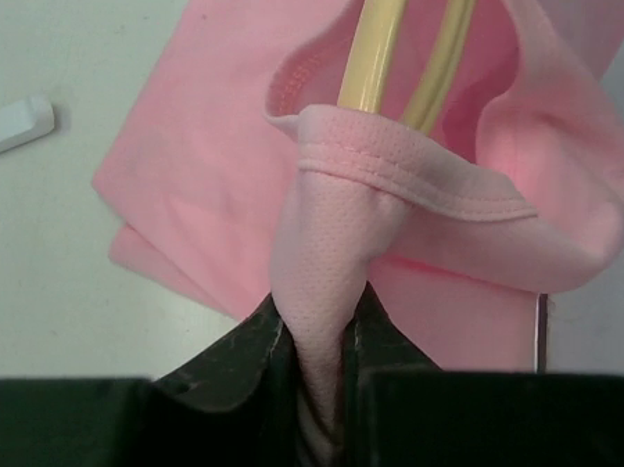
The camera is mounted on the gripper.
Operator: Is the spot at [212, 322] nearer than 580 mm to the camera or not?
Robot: yep
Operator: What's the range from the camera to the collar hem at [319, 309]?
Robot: 109 mm
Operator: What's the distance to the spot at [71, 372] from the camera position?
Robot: 457 mm
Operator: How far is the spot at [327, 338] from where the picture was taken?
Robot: 109 mm
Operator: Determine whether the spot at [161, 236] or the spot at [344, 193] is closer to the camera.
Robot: the spot at [344, 193]
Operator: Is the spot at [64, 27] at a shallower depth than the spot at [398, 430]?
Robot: nope
